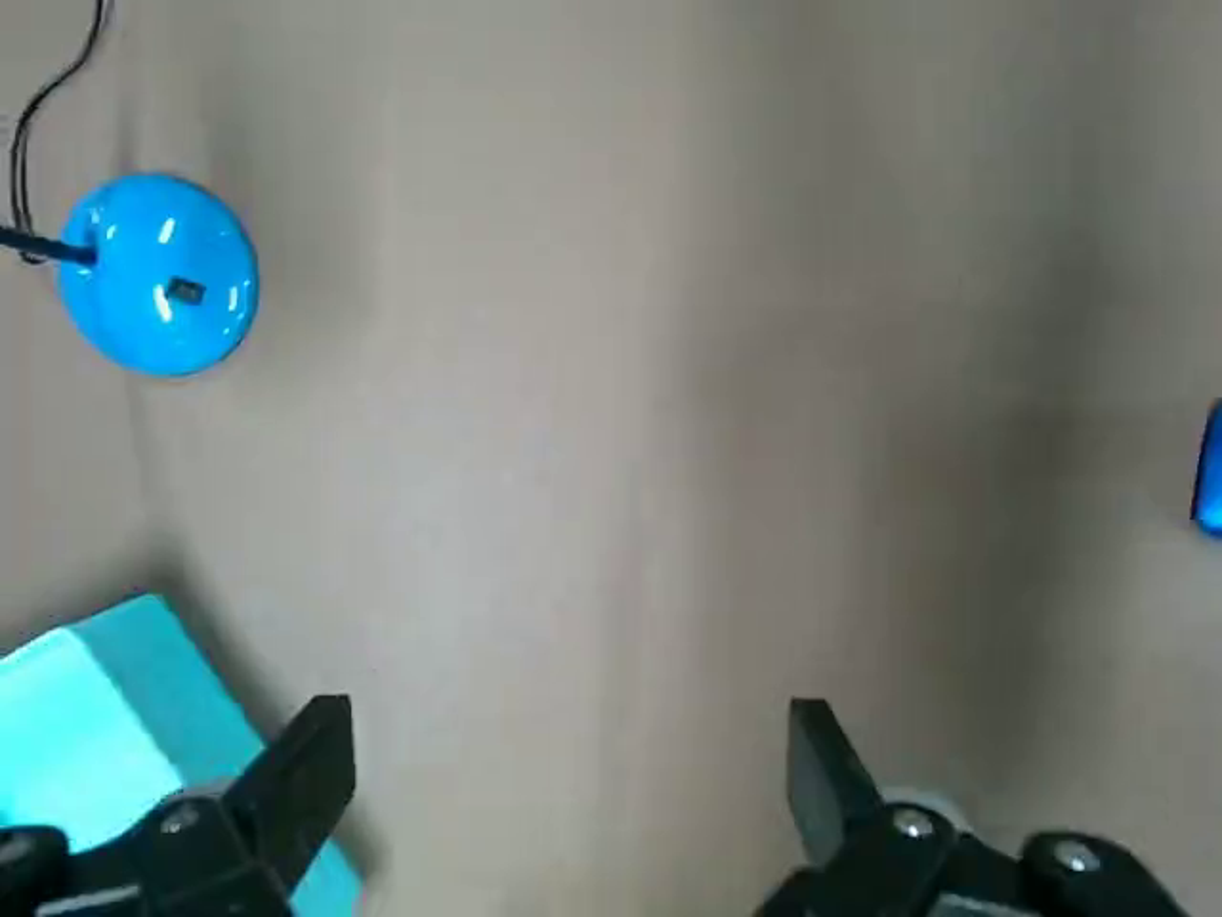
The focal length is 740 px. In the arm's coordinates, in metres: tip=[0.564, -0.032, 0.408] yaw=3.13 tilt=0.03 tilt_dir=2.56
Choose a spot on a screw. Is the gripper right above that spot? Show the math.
Screw: at (1072, 854)
Spot straight below the gripper: (599, 459)
Gap right in the picture ≈ 0.063 m
Gap up in the picture ≈ 0.014 m (measured parallel to the ground, though from here the point appears below the landing spot)
Picture right, in the arm's axes = (cos(yaw), sin(yaw)) = (cos(3.13), sin(3.13)) = (-1.000, 0.012)
Picture up, in the arm's axes = (-sin(yaw), cos(yaw)) = (-0.012, -1.000)
Move = gap right × picture right + gap up × picture up = 0.063 × (-1.000, 0.012) + 0.014 × (-0.012, -1.000) = (-0.063, -0.013) m
Target = tip + move = (0.564, -0.032) + (-0.063, -0.013) = (0.501, -0.045) m
Length of the move = √((-0.063)² + (-0.013)²) = 0.064 m
Lined up (within 0.02 m)? 0.064 ≥ 0.02, so no
